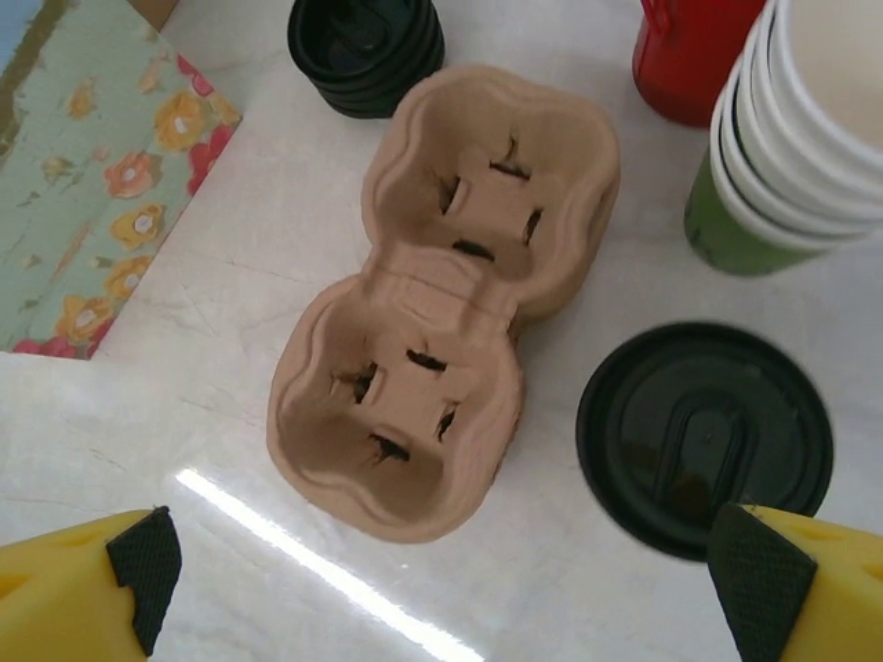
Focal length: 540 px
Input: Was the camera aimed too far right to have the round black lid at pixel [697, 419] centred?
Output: no
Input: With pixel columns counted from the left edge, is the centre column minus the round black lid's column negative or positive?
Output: negative
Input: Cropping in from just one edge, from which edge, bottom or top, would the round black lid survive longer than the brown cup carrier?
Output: top
